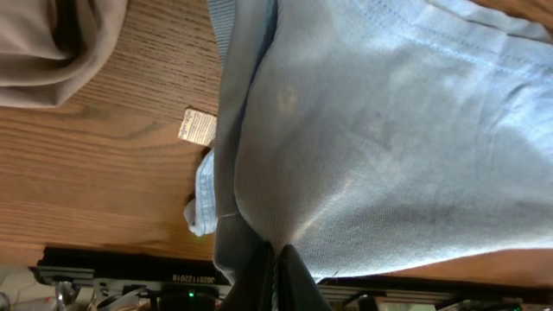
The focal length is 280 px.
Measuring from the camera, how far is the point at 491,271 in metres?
0.41

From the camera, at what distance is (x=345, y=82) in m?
0.15

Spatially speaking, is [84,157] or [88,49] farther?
[84,157]

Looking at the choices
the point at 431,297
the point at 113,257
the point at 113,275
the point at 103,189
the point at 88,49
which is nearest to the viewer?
the point at 88,49

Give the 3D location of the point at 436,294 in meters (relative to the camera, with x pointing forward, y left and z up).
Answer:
(0.426, -0.244, -0.211)

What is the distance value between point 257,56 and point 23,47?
8.7 centimetres

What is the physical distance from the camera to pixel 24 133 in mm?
176

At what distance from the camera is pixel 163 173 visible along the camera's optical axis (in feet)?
0.69

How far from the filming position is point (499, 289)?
0.46 m

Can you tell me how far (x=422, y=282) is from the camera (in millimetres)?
420

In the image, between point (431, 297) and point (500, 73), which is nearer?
point (500, 73)

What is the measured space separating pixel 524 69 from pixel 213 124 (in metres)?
0.18

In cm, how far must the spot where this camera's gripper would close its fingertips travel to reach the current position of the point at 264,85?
7.9

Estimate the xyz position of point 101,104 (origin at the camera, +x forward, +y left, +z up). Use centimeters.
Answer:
(16.4, 10.3, 3.1)

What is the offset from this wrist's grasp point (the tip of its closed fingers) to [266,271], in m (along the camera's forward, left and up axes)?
(-0.024, 0.002, 0.004)

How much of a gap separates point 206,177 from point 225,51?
0.10m

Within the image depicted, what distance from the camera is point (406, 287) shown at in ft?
1.34

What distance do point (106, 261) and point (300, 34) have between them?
11.67 inches

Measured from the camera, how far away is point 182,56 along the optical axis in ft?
0.48

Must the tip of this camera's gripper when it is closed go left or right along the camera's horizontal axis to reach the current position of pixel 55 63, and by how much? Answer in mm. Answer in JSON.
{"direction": "left", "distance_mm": 81}

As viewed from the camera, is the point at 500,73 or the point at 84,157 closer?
the point at 500,73

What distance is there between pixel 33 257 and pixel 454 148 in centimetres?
41.4

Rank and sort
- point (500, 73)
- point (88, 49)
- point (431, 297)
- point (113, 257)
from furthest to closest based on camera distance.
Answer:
point (431, 297)
point (113, 257)
point (500, 73)
point (88, 49)

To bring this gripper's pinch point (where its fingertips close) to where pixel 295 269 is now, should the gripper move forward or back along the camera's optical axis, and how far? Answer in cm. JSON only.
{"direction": "back", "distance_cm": 2.4}

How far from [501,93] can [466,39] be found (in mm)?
52

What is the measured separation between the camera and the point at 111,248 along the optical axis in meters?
0.30

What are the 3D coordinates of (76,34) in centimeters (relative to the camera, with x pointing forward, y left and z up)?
(10.8, 7.8, 4.8)
